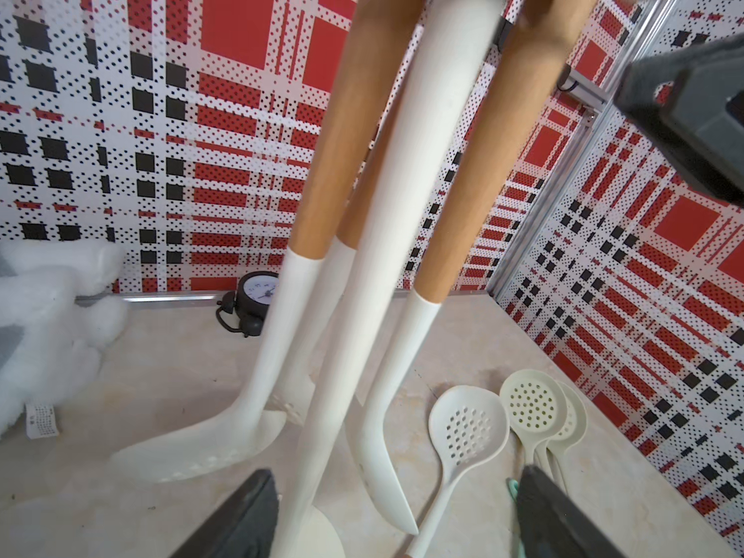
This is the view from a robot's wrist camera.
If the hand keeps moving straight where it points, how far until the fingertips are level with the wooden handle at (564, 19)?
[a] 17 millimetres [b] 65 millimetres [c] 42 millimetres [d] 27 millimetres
b
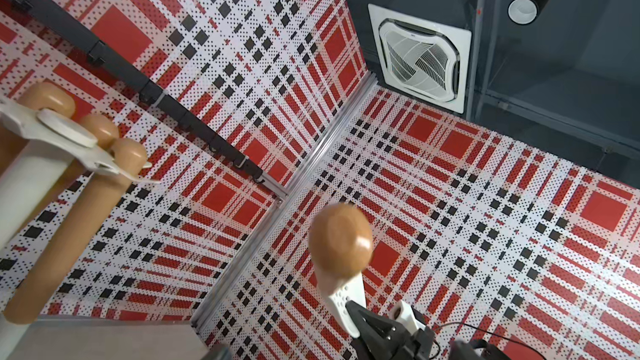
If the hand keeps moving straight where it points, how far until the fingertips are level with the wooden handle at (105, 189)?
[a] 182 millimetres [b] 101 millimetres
b
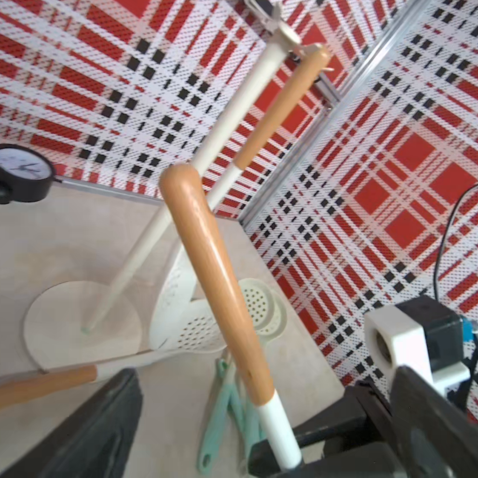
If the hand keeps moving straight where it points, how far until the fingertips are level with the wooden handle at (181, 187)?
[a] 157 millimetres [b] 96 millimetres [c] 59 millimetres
c
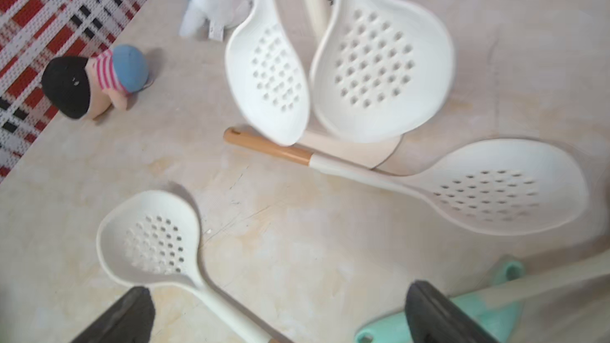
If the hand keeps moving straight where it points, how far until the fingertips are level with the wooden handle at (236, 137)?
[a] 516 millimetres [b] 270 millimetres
b
